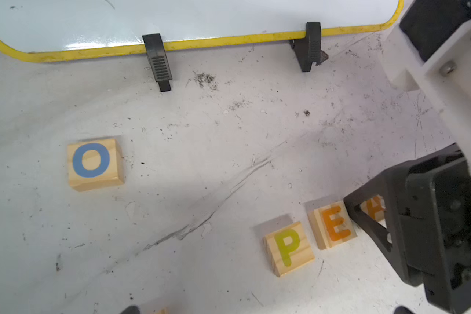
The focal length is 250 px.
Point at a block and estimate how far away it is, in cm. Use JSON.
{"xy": [93, 157], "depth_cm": 17.3}
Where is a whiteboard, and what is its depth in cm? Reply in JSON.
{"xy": [57, 7], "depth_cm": 17.2}
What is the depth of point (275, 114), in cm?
23.2
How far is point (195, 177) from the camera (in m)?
0.198
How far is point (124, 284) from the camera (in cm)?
16.7
